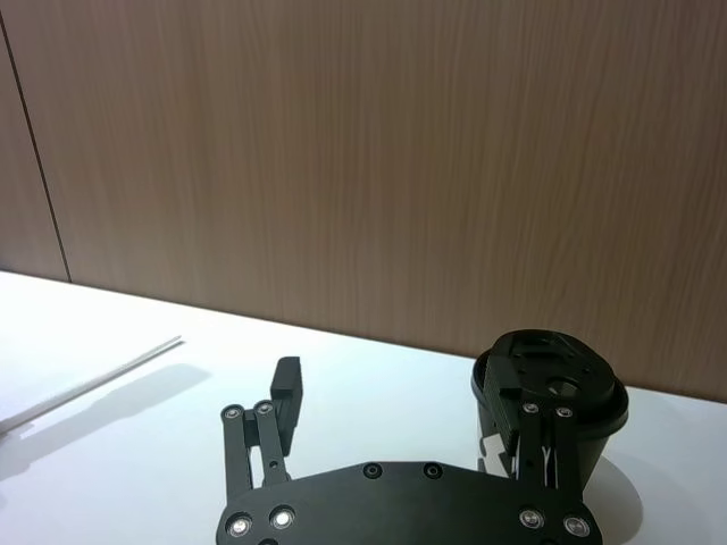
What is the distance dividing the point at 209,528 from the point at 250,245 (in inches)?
11.82

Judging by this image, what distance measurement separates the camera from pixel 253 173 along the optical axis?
18.65 inches

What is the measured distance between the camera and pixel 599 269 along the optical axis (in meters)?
0.398

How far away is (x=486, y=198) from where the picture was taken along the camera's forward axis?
1.333 ft

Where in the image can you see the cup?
[588, 450]

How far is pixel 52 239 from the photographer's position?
2.007 feet

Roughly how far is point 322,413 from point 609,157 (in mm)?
323

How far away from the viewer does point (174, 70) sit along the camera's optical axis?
45.9cm

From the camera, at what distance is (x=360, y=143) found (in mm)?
424

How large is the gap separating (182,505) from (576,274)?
0.369m

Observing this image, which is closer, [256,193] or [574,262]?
[574,262]

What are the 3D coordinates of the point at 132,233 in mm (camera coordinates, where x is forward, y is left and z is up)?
(562, 295, 50)

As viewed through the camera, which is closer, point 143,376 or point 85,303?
point 143,376

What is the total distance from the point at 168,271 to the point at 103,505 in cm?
31.9

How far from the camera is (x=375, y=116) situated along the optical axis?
411 mm

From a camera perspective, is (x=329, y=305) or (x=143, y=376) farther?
(x=329, y=305)

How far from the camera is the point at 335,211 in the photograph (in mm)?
460

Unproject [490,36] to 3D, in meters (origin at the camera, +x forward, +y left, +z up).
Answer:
(0.357, -0.100, 0.190)
